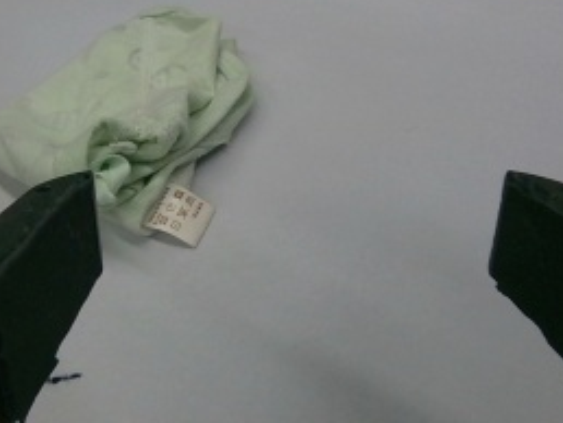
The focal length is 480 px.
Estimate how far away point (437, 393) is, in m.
0.129
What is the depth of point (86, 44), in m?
0.301
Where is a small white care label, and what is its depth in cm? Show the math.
Pixel: (180, 216)
Opposite edges: (157, 203), (206, 227)
Apparent span = sqrt((206 - 157)**2 + (227 - 203)**2) = 55 px
Physical span ~ 2.2 cm
Depth = focal length * physical span / apparent span = 480 * 2.2 / 55 = 19.2 cm
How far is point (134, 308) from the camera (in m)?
0.156
